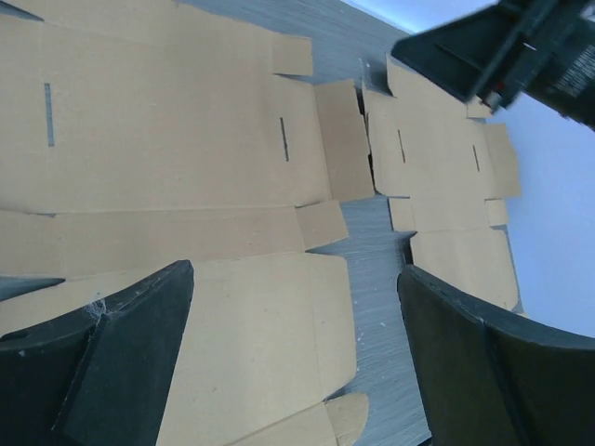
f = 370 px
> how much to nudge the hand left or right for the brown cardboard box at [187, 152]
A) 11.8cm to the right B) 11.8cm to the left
B
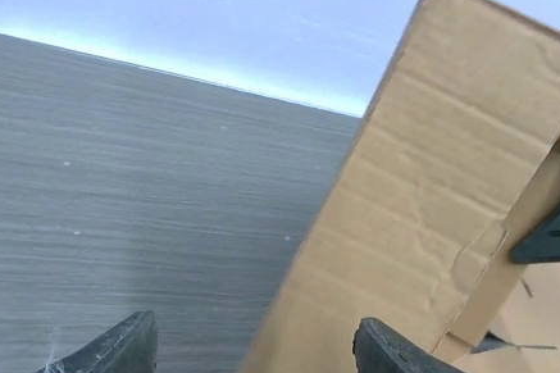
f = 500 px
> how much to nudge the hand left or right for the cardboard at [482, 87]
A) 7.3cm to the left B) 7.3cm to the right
B
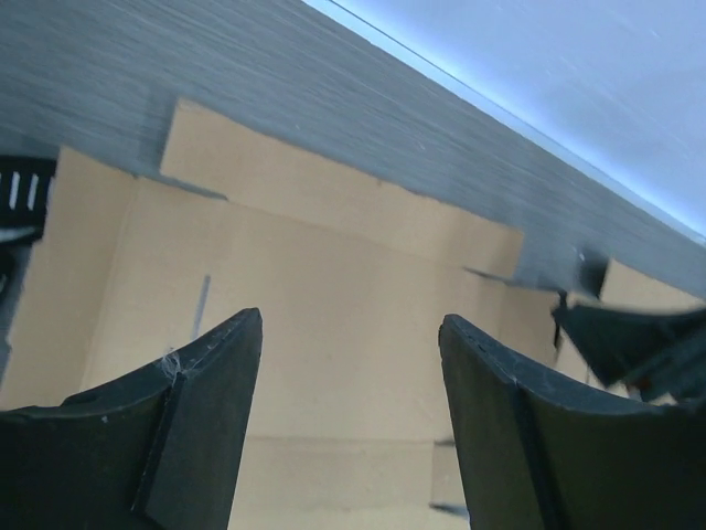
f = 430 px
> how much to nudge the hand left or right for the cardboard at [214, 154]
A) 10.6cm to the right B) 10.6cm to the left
B
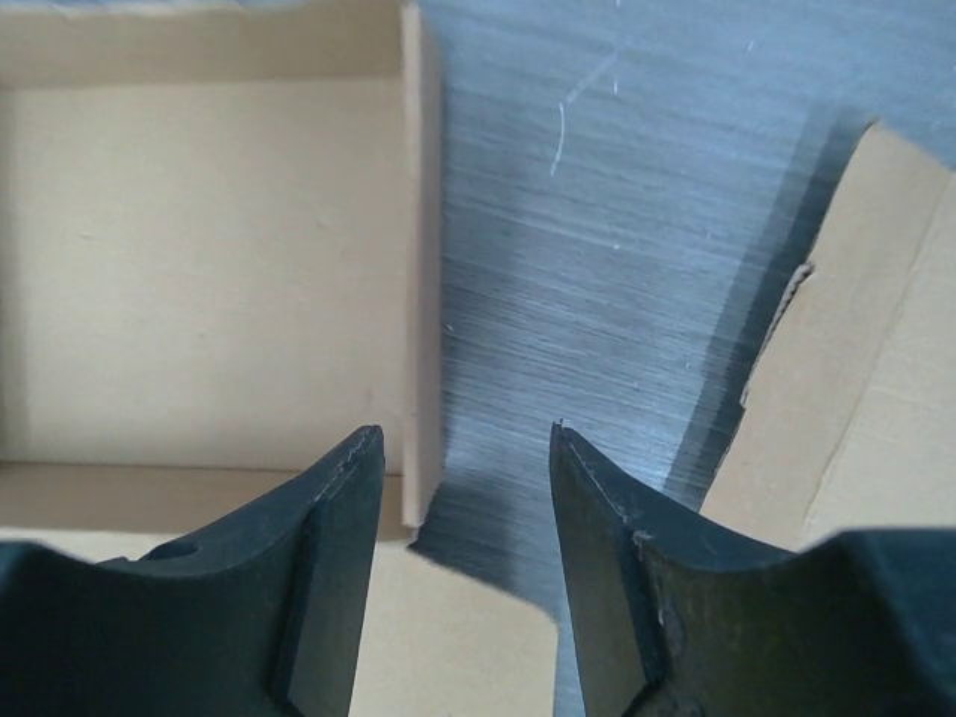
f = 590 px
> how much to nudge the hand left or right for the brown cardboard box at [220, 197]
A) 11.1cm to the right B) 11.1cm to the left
B
